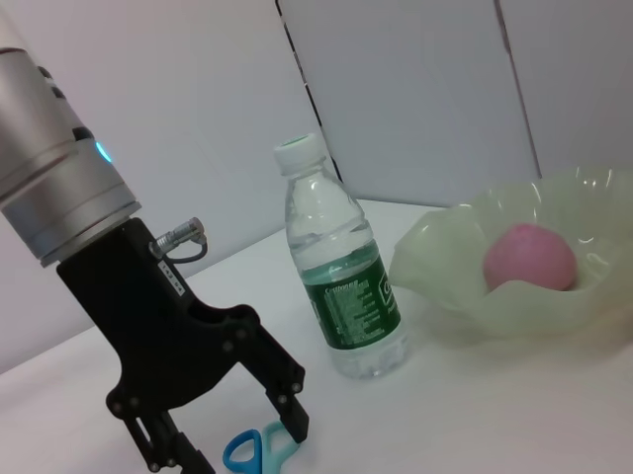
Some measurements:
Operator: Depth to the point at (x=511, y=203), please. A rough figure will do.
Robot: Roughly 0.54 metres.
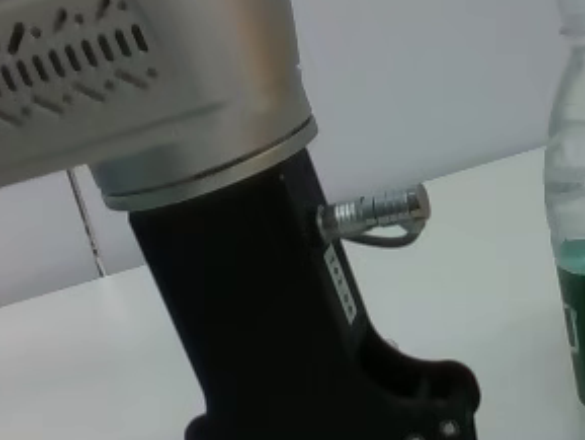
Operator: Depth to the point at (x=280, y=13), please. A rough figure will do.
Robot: Roughly 0.27 metres.
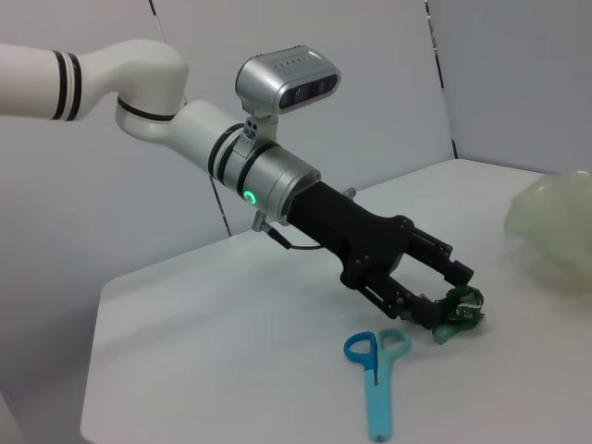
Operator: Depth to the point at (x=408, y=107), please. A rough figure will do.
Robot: Roughly 0.92 metres.
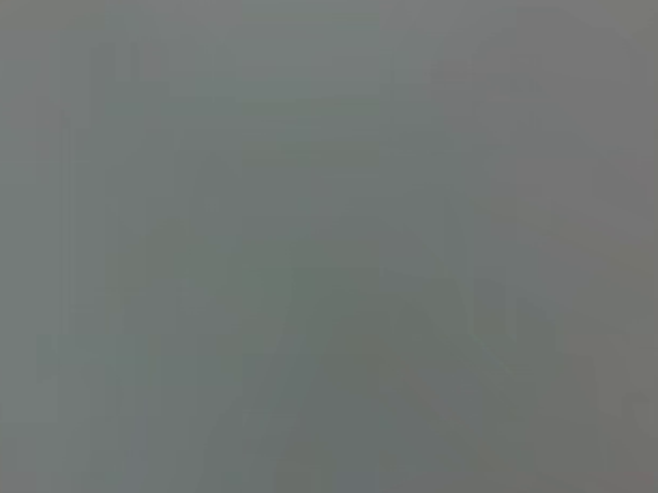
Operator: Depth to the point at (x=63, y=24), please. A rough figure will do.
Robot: Roughly 0.40 metres.
